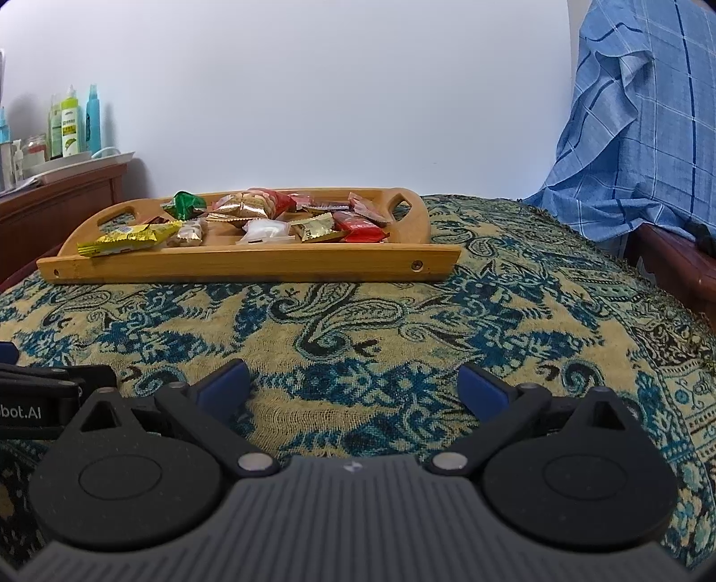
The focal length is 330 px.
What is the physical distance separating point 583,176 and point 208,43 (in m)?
0.869

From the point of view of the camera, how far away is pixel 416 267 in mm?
233

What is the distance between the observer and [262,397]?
0.142m

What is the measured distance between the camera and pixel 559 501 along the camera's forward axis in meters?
0.039

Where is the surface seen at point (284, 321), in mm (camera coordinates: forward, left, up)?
(193, 41, -22)

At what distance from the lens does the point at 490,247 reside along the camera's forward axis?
0.314 meters

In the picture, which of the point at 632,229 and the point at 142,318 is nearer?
the point at 142,318

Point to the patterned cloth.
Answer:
[403, 331]

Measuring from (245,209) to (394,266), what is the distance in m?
0.158

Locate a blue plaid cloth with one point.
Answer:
[640,126]

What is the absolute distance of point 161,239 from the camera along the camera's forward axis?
0.231 meters

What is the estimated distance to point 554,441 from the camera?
56mm

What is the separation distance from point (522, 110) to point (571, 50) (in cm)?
23.9

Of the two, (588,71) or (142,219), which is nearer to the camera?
(142,219)

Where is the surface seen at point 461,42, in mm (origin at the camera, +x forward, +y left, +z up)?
(544, -227, 514)

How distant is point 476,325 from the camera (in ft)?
0.627

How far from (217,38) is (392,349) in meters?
0.749

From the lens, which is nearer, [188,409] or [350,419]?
[188,409]

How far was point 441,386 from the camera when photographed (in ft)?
0.494
